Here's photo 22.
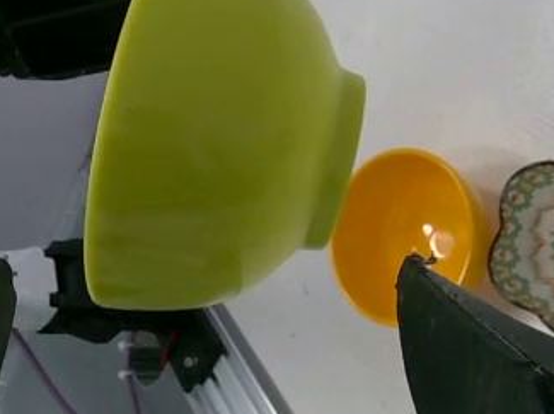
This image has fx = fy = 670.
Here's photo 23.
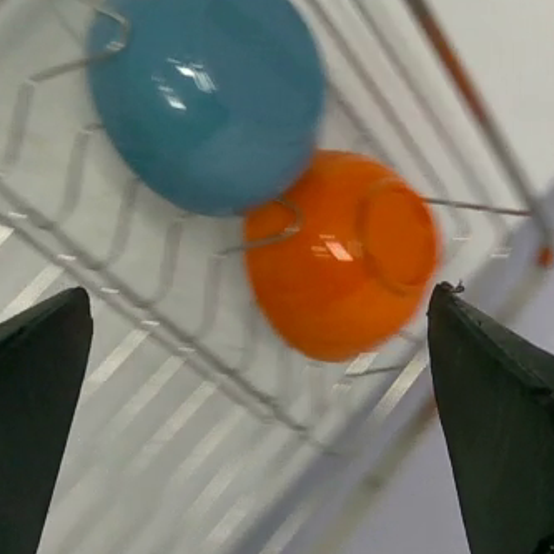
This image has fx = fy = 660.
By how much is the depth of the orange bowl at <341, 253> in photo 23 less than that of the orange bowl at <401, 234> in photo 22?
0.148 m
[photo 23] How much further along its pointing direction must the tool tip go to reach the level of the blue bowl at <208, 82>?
0.118 m
